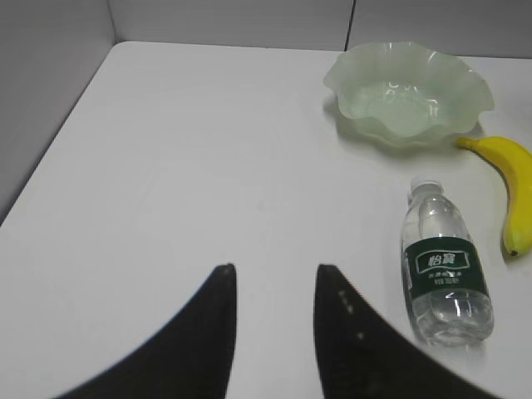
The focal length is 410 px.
range the banana at pixel (503, 153) to the bottle at pixel (444, 276)	227 mm
approx. length of the bottle	169 mm
the bottle depth from viewpoint	352 mm
